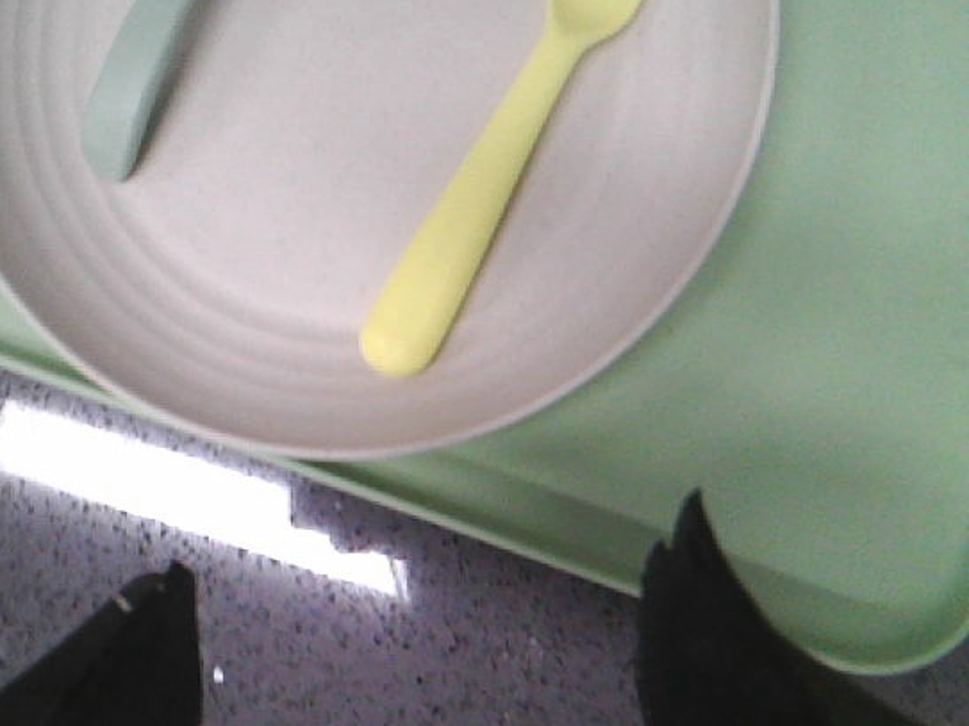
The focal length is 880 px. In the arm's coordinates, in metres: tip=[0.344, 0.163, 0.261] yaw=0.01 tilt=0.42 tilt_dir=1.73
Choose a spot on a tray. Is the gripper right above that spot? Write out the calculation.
Tray: at (800, 386)
Going straight down, the gripper lands at: (443, 530)
Gap right in the picture ≈ 0.103 m
Gap up in the picture ≈ 0.039 m
Picture right, in the arm's axes = (cos(yaw), sin(yaw)) = (cos(0.01), sin(0.01)) = (1.000, 0.010)
Picture up, in the arm's axes = (-sin(yaw), cos(yaw)) = (-0.010, 1.000)
Move = gap right * picture right + gap up * picture up = 0.103 * (1.000, 0.010) + 0.039 * (-0.010, 1.000) = (0.103, 0.040) m
Goal = tip + move = (0.344, 0.163) + (0.103, 0.040) = (0.447, 0.203) m
Length of the move = sqrt(0.103^2 + 0.040^2) = 0.110 m
Lined up (within 0.02 m)? 0.110 >= 0.02, so no
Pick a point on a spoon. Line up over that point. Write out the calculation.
Spoon: at (416, 309)
Going straight down, the gripper lands at: (443, 530)
Gap right in the picture ≈ -0.005 m
Gap up in the picture ≈ 0.063 m
Picture right, in the arm's axes = (cos(yaw), sin(yaw)) = (cos(0.01), sin(0.01)) = (1.000, 0.010)
Picture up, in the arm's axes = (-sin(yaw), cos(yaw)) = (-0.010, 1.000)
Move = gap right * picture right + gap up * picture up = -0.005 * (1.000, 0.010) + 0.063 * (-0.010, 1.000) = (-0.006, 0.063) m
Goal = tip + move = (0.344, 0.163) + (-0.006, 0.063) = (0.338, 0.226) m
Length of the move = sqrt((-0.006)^2 + 0.063^2) = 0.063 m
Already lined up (within 0.02 m)? 0.063 >= 0.02, so no
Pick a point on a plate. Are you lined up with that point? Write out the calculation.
Plate: at (206, 286)
Going straight down, the gripper lands at: (443, 530)
Gap right in the picture ≈ -0.067 m
Gap up in the picture ≈ 0.073 m
Picture right, in the arm's axes = (cos(yaw), sin(yaw)) = (cos(0.01), sin(0.01)) = (1.000, 0.010)
Picture up, in the arm's axes = (-sin(yaw), cos(yaw)) = (-0.010, 1.000)
Move = gap right * picture right + gap up * picture up = -0.067 * (1.000, 0.010) + 0.073 * (-0.010, 1.000) = (-0.068, 0.072) m
Goal = tip + move = (0.344, 0.163) + (-0.068, 0.072) = (0.276, 0.235) m
Length of the move = sqrt((-0.068)^2 + 0.072^2) = 0.099 m
Lined up (within 0.02 m)? 0.099 >= 0.02, so no
